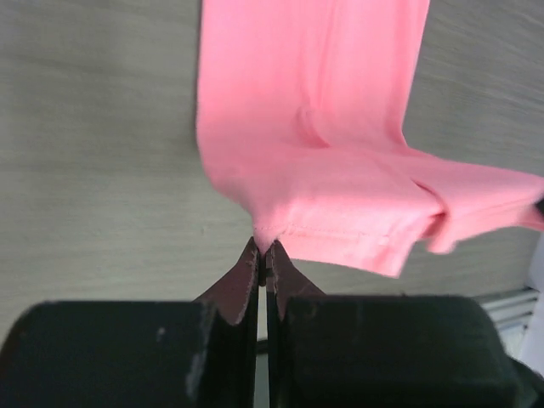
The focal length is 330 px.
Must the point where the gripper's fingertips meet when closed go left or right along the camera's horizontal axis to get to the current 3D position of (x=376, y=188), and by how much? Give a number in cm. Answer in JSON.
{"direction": "right", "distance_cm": 5.8}

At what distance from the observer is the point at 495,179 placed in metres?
0.214

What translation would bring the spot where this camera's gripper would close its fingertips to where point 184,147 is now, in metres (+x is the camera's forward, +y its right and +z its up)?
(0.101, -0.063, 0.062)

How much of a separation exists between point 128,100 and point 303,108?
13.3 centimetres

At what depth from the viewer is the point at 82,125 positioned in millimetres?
216

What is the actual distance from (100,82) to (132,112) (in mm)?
26

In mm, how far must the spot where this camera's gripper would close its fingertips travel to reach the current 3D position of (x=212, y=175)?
117

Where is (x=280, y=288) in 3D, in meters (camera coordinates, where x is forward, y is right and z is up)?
(0.091, 0.002, -0.023)

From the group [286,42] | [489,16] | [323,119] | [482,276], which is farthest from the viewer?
[482,276]

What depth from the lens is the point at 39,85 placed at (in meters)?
0.201

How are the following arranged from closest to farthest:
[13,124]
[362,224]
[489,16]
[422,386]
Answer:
[422,386] < [362,224] < [13,124] < [489,16]

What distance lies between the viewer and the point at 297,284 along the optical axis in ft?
0.312

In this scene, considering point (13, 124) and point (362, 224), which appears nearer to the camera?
point (362, 224)

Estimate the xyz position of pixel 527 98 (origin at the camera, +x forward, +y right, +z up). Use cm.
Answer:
(42.6, 32.9, 13.9)

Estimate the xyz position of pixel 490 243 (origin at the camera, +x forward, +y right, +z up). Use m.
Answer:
(0.482, 0.318, -0.055)

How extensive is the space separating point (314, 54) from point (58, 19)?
0.178 meters

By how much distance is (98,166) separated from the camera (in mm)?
227

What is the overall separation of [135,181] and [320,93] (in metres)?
0.165

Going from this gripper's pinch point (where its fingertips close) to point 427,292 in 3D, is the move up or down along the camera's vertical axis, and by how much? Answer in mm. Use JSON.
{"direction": "down", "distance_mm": 98}

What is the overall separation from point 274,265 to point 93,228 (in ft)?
0.586

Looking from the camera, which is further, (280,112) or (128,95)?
(280,112)

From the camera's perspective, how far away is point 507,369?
3.0 cm

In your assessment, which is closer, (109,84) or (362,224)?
(362,224)

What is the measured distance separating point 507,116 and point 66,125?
1.578 ft

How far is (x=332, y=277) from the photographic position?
35.6 cm

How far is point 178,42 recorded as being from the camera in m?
0.228

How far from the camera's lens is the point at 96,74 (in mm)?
212
